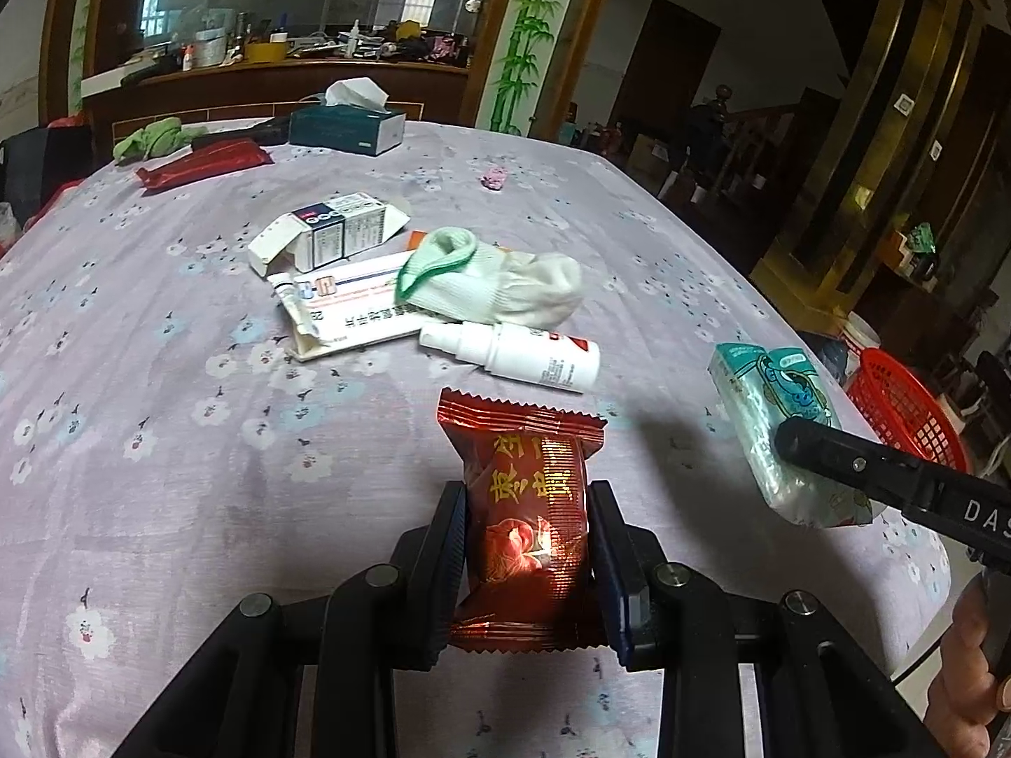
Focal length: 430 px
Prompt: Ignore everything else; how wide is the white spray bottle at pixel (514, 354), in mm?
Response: Just about 29 millimeters.

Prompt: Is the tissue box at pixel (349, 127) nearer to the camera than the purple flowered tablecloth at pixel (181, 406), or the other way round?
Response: Pretty sure it's the purple flowered tablecloth.

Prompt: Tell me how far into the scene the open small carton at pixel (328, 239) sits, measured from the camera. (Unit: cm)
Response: It's about 27.2 centimeters away.

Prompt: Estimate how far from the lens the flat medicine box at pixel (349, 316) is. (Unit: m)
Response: The depth is 0.223 meters.

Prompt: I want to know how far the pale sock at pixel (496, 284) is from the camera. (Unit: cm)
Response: About 23.4 centimeters from the camera.

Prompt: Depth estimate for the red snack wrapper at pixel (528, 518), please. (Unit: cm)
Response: Approximately 10.0 centimeters.

